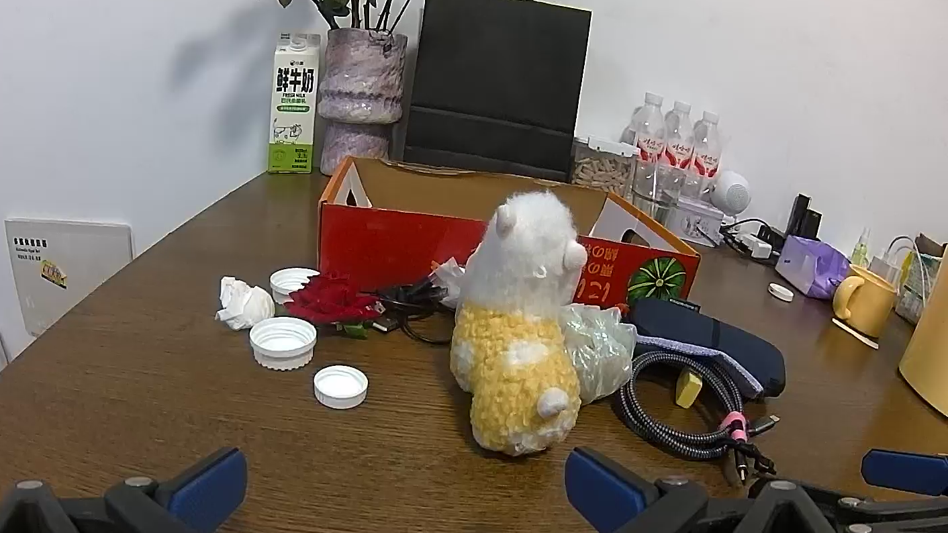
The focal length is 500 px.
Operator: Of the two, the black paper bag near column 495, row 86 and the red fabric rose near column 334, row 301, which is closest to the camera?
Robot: The red fabric rose
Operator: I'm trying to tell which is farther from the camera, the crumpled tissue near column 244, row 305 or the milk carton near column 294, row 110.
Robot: The milk carton
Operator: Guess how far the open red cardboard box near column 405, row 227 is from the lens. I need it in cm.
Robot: 36.8 cm
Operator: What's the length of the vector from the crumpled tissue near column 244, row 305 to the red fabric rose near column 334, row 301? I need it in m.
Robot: 0.063 m
